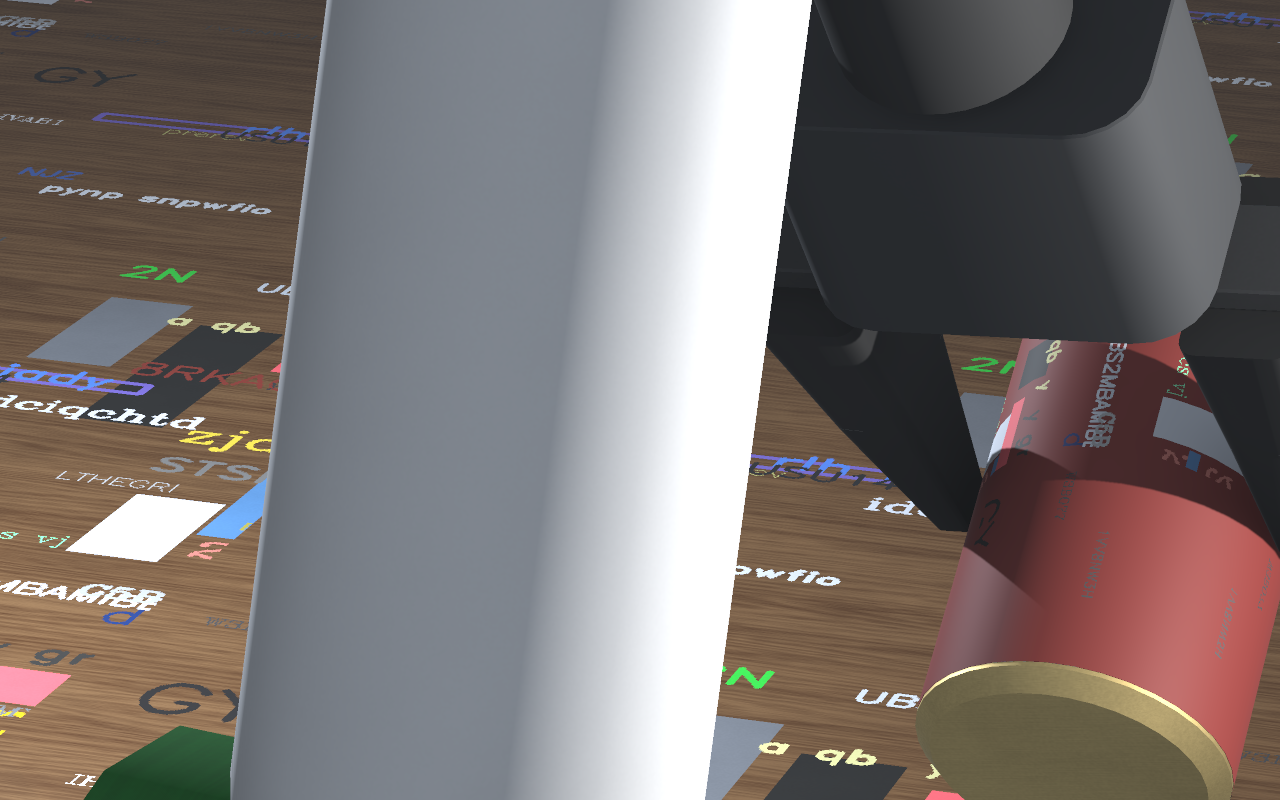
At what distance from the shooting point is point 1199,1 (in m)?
2.44

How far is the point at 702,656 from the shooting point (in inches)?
36.04

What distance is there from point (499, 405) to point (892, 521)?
35.76 inches

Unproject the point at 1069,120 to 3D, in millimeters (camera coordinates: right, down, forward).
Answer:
(79, -51, 1031)

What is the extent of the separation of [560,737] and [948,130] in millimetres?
189

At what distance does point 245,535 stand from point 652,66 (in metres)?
0.90

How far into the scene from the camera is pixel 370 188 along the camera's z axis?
2.935 ft

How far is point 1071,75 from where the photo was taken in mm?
1037

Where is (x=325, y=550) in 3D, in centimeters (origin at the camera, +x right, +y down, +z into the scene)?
(-5.0, 2.4, 90.0)

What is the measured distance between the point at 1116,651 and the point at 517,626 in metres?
0.26

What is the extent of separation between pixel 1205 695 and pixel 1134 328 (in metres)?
0.09

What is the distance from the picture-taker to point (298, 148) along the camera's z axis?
2197 millimetres

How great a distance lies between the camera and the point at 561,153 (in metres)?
0.88

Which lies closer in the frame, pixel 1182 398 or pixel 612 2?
pixel 612 2

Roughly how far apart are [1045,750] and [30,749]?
0.53 meters

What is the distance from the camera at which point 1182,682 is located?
3.680ft

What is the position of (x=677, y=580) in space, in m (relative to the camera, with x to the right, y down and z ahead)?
(0.006, 0.029, 0.905)

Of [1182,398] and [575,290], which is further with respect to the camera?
[1182,398]

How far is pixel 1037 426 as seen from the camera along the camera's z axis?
116.0 cm

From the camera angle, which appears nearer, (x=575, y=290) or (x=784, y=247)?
(x=575, y=290)

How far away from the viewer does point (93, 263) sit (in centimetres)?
204.7
